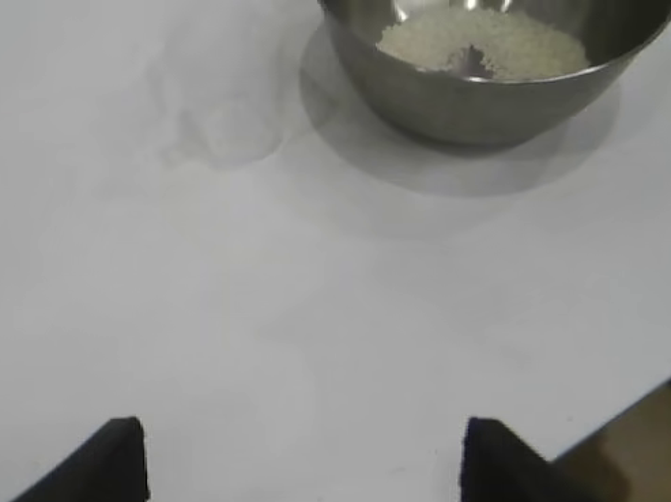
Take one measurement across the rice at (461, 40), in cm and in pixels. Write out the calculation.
Real span ≈ 13.8 cm
Edges: (382, 33), (586, 53)
Span in the image = √((586 − 382)² + (53 − 33)²) = 205 px
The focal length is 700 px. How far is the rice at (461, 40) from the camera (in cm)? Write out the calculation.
Depth = focal length × real span ÷ span in the image = 700 × 13.8 ÷ 205 = 47.1 cm
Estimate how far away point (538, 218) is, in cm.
42.1
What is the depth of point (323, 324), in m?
0.39
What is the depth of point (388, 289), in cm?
39.8
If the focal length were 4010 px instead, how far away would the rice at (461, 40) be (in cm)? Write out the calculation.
Depth = focal length × real span ÷ span in the image = 4010 × 13.8 ÷ 205 = 269.9 cm
